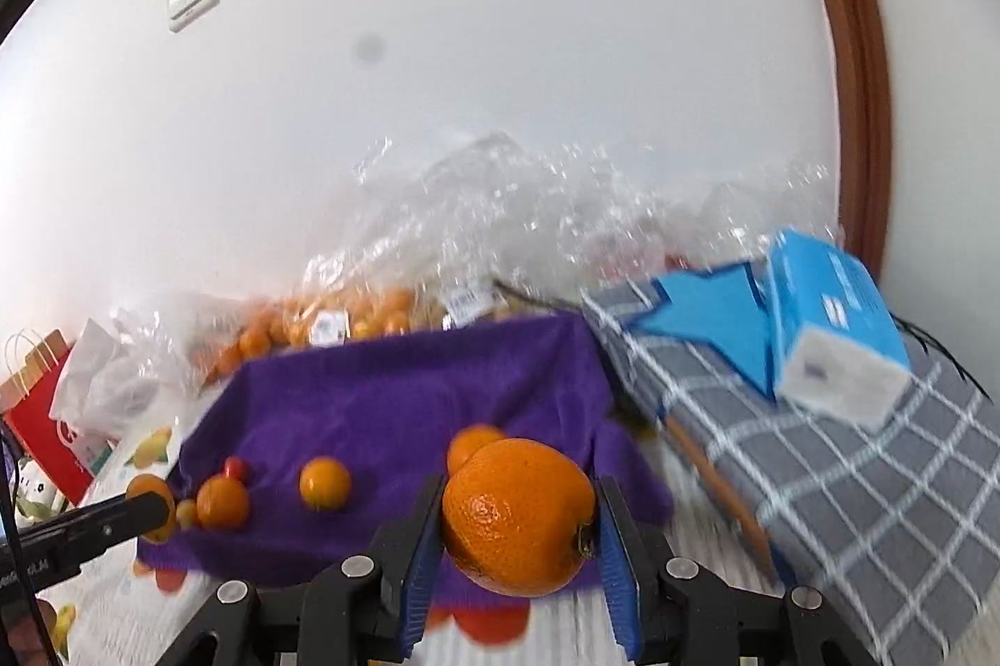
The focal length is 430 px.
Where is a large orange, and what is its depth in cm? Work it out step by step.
Location: (517, 505)
Endpoints: (443, 499), (579, 532)
Apparent span = sqrt((579 - 443)^2 + (532 - 499)^2) = 140 px
Physical span ≈ 3.5 cm
Depth = focal length * physical span / apparent span = 430 * 3.5 / 140 = 10.8 cm
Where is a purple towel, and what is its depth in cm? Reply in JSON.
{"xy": [386, 405], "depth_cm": 32.8}
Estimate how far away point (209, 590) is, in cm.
20.2
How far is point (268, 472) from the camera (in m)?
0.28
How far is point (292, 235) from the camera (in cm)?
46.6
